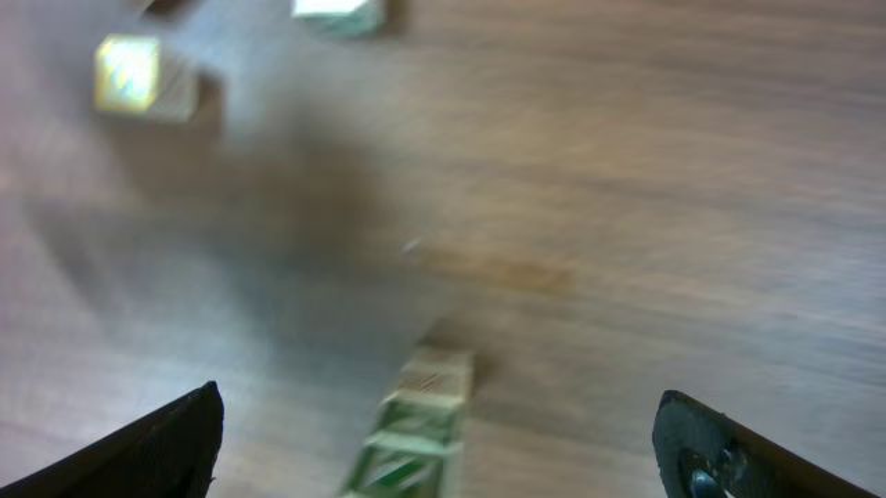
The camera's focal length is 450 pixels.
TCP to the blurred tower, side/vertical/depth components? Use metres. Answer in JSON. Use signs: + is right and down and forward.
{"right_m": -0.008, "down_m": 0.056, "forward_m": 0.049}
